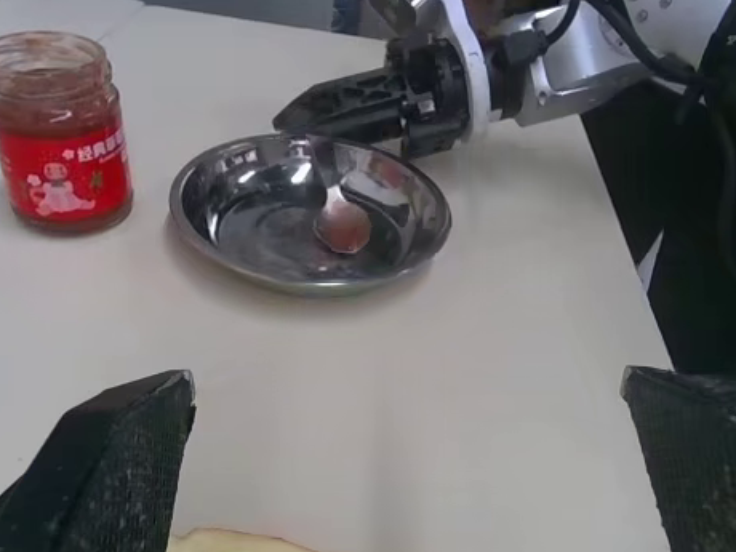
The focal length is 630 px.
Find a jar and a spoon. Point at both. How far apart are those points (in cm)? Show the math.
Jar: pixel (48, 90), depth ~ 26.3 cm
Spoon: pixel (341, 224), depth ~ 32.1 cm
Difference across the image ~ 13.1 cm
Depth difference = 32.1 - 26.3 = 5.8 cm
Straight-line distance = sqrt(difference across the image**2 + depth difference**2) = sqrt(13.1**2 + 5.8**2) = 14.3 cm
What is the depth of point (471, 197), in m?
0.385
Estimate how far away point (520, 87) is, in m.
0.349
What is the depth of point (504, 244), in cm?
35.1
